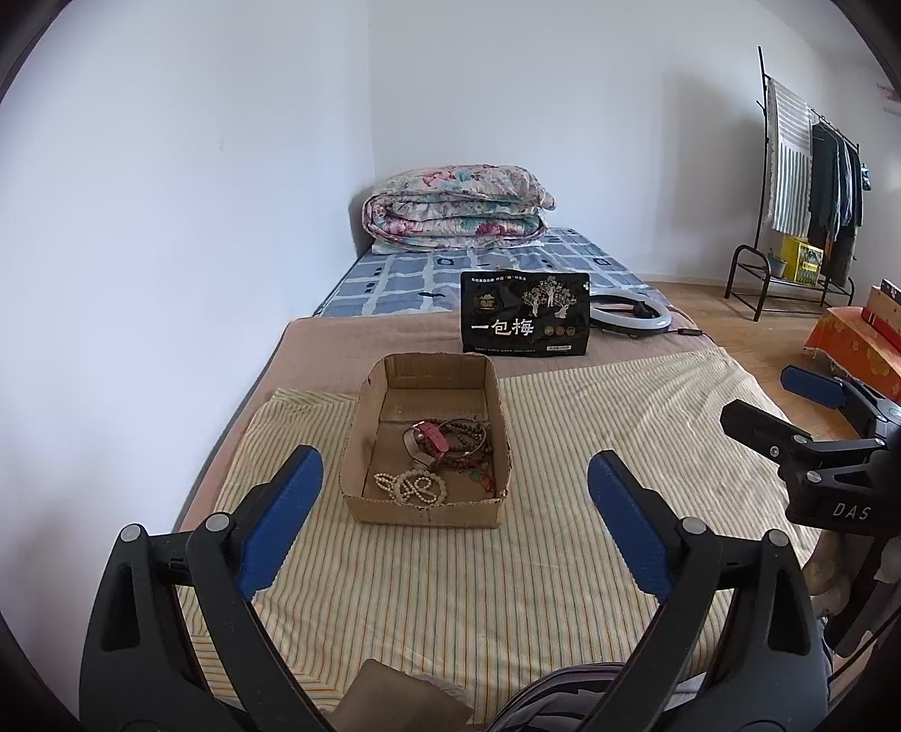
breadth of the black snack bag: 14.9 cm
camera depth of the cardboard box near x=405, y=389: 53.8 cm
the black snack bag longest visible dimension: 23.2 cm
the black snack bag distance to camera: 60.7 cm
